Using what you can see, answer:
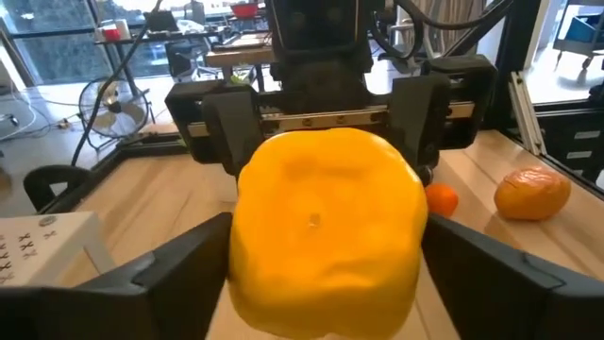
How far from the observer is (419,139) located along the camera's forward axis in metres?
0.162

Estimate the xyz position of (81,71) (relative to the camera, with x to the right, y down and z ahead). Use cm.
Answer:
(-285.1, -130.4, 387.4)

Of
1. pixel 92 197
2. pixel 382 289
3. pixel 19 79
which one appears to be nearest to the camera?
pixel 382 289

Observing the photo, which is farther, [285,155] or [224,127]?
[224,127]

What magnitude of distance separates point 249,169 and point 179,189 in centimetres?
42.0

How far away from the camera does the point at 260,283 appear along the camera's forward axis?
8.6 centimetres

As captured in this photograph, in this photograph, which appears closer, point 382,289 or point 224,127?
point 382,289

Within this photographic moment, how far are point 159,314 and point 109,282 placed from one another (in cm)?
1.1

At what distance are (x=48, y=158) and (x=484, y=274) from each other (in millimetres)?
3447

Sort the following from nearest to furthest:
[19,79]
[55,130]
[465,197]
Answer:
[465,197], [55,130], [19,79]

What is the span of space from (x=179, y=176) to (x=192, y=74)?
3.446 meters

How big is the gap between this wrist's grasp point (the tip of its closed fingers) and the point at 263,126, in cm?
9.2

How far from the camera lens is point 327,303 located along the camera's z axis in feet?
0.272

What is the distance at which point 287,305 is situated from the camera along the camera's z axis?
0.084m

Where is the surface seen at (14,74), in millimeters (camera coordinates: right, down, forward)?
(-3634, -1242, 3803)

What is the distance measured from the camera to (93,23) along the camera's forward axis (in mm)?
3608

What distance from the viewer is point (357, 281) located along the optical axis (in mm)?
82

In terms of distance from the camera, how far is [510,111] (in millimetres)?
561

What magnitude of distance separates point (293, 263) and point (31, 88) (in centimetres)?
531.1

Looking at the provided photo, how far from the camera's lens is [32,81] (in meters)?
3.889

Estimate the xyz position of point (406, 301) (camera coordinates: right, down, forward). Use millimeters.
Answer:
(29, 37, 87)

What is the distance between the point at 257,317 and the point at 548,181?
37.9 cm

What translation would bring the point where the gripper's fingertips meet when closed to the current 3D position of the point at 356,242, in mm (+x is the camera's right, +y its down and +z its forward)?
(5, 1, -22)

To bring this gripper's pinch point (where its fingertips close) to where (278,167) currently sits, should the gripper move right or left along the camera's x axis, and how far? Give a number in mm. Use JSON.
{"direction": "left", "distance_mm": 18}

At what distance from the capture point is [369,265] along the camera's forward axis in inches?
3.28

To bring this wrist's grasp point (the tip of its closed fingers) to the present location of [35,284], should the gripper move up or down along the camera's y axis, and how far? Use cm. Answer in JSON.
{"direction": "down", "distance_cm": 3.8}
